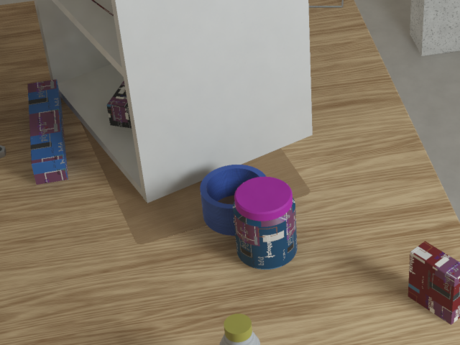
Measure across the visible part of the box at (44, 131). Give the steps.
Real size ~ 4.9 cm
Endpoints: (30, 133), (63, 130)
Size in the image = sqrt((63 - 30)**2 + (133 - 130)**2) = 33 px
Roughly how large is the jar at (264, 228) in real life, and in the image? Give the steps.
Real size ~ 11.7 cm
Endpoints: (262, 176), (266, 268)
Size in the image = sqrt((266 - 262)**2 + (268 - 176)**2) = 92 px
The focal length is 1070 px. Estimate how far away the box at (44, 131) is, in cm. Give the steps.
Distance from the camera = focal length * real size / size in the image = 1070 * 4.9 / 33 = 158.9 cm
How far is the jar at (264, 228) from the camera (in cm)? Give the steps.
Distance from the camera = focal length * real size / size in the image = 1070 * 11.7 / 92 = 136.1 cm
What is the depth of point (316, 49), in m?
1.770
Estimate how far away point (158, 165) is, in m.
1.465
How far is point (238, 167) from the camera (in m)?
1.463
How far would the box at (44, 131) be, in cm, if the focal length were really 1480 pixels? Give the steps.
Distance from the camera = focal length * real size / size in the image = 1480 * 4.9 / 33 = 219.8 cm
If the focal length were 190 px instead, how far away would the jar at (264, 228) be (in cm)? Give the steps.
Distance from the camera = focal length * real size / size in the image = 190 * 11.7 / 92 = 24.2 cm
